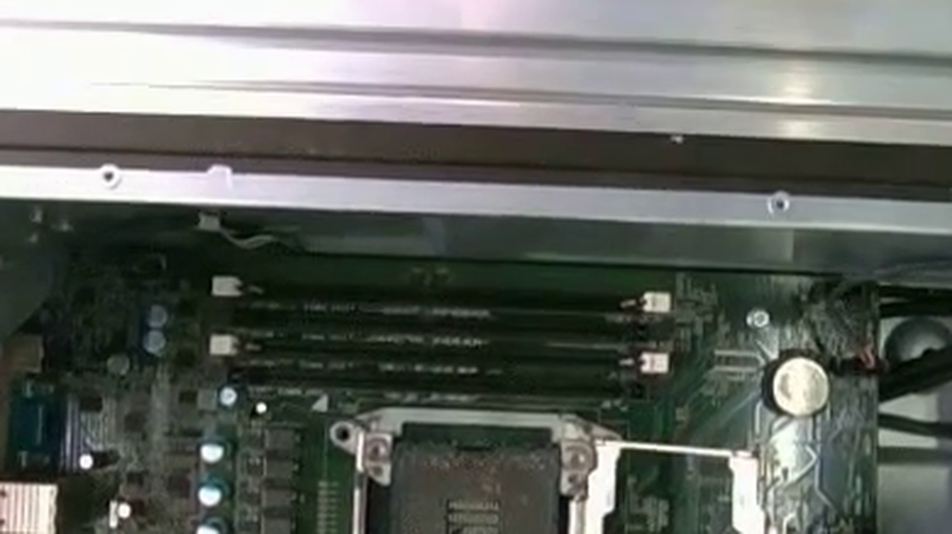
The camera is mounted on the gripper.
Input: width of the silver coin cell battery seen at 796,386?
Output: A gripper closing on the silver coin cell battery seen at 796,386 needs an opening of about 2.2 cm.
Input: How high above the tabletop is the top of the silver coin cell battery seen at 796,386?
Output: Measured up from the tabletop, the highest point of the silver coin cell battery seen at 796,386 is at 2.3 cm.
